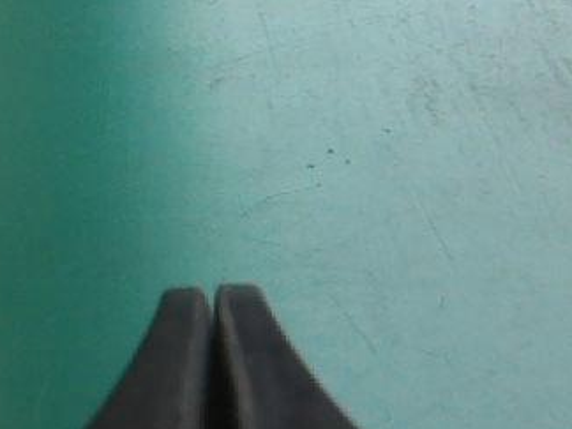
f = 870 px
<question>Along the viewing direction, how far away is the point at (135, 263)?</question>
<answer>~35.3 cm</answer>
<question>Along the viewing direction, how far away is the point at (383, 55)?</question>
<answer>~45.2 cm</answer>
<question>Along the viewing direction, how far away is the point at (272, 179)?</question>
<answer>~38.7 cm</answer>
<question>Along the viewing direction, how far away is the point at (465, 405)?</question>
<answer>~30.8 cm</answer>
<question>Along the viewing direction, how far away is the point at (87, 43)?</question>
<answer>~46.7 cm</answer>
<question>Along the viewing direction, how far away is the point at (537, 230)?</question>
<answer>~36.3 cm</answer>
